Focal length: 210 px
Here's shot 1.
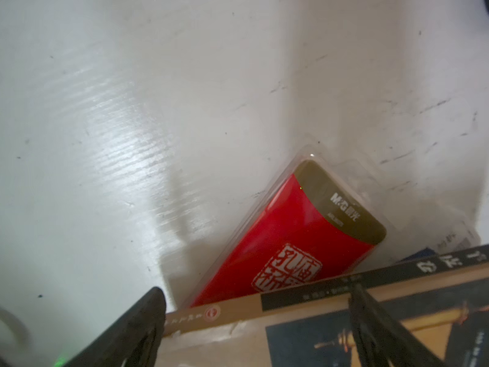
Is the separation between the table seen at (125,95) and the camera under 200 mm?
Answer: yep
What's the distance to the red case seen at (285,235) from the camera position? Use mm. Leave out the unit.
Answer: 111
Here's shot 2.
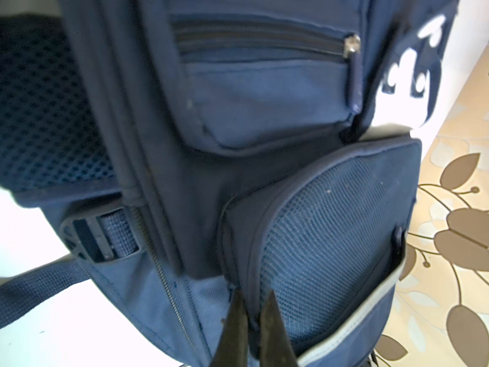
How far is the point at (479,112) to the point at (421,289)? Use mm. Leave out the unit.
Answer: 493
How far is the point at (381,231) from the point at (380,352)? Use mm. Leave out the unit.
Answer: 792
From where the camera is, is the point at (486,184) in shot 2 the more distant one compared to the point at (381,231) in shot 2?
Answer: yep
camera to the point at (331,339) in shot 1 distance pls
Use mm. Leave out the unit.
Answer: 101
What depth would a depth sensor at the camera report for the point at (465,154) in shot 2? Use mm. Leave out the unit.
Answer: 532
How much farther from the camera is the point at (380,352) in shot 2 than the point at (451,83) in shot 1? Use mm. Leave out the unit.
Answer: 544
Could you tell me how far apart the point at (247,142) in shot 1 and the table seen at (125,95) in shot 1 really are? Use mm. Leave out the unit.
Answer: 60
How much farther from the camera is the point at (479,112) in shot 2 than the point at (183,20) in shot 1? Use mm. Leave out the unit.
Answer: 424
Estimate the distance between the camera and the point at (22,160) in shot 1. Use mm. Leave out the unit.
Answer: 101
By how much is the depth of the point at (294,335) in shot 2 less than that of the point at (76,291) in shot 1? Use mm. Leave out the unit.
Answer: 23
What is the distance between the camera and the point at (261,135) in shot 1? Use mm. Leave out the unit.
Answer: 109
